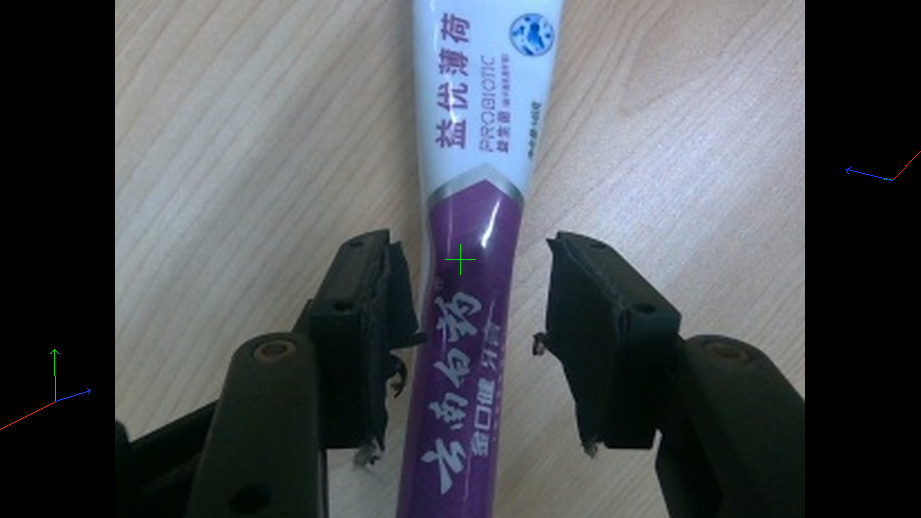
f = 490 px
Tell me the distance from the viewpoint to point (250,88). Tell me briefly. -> The scene depth at point (250,88) is 14.6 cm.
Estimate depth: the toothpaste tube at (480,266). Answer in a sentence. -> The toothpaste tube at (480,266) has a depth from the camera of 12.8 cm.
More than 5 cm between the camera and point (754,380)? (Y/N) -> Y.
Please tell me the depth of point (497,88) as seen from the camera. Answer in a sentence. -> In this image, the depth of point (497,88) is roughly 13.3 cm.
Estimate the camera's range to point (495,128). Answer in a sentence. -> In this image, the depth of point (495,128) is roughly 13.0 cm.
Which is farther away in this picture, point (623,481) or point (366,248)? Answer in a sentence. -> Looking at point (623,481) and point (366,248), the one further back is point (623,481).
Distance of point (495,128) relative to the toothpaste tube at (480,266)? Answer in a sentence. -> distance from the toothpaste tube at (480,266) to point (495,128) is roughly 3.7 cm
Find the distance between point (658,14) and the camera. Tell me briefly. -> Judging by eye, point (658,14) is 15.3 cm from the camera.
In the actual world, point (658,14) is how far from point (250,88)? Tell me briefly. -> The distance separating point (658,14) and point (250,88) is roughly 12.9 cm.
